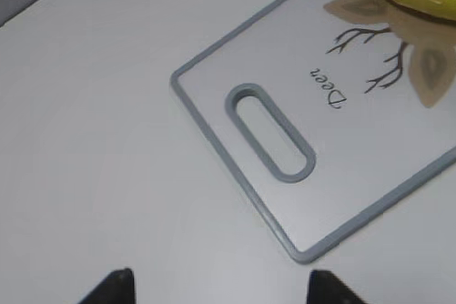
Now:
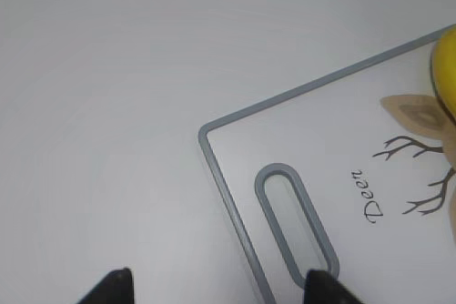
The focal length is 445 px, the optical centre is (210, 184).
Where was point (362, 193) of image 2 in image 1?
[323, 86]
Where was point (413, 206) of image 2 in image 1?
[374, 83]
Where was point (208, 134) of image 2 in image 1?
[179, 78]
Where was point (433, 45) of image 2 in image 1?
out of view
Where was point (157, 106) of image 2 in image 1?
[134, 71]
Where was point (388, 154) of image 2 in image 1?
[340, 47]
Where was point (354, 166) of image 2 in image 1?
[311, 66]
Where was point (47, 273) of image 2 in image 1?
[64, 227]
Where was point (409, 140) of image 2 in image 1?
[357, 31]
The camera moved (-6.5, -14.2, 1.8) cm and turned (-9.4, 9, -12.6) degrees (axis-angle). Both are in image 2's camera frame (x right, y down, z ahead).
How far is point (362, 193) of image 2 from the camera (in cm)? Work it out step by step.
In image 1: (323, 86)
Lens distortion: small
With the camera's turn undone = (323, 86) rotated by (9.4, -9, 12.6) degrees = (282, 31)
Shift in y = 31 - 193 = -162 px
Pixels from centre = 31 - 184 = -153 px
Depth = (focal length * move down - pixels from centre * move ahead) / shift = (445 * (-14.2) - (-153) * 1.8) / (-162) = (-6319 - (-275.4)) / (-162) = -6043.6 / (-162) = 37.3 cm
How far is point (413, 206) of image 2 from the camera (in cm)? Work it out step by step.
In image 1: (374, 83)
Lens distortion: small
With the camera's turn undone = (374, 83) rotated by (9.4, -9, 12.6) degrees = (330, 41)
Shift in y = 41 - 206 = -165 px
Pixels from centre = 41 - 184 = -143 px
Depth = (focal length * move down - pixels from centre * move ahead) / shift = (445 * (-14.2) - (-143) * 1.8) / (-165) = (-6319 - (-257.4)) / (-165) = -6061.6 / (-165) = 36.7 cm
